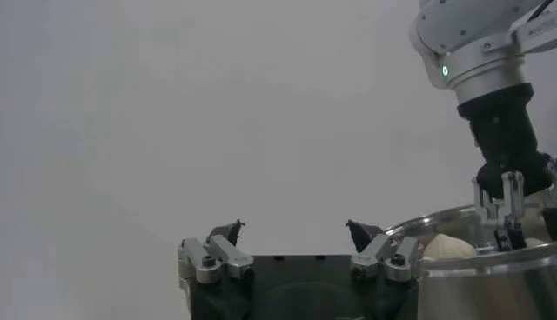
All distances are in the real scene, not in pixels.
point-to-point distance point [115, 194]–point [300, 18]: 0.647 meters.
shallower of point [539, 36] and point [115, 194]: Point [539, 36].
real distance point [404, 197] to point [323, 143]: 0.248 meters.
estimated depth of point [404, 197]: 0.726 meters.
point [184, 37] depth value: 0.727 meters.
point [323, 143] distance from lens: 0.731 meters.
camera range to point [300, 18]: 0.756 meters.
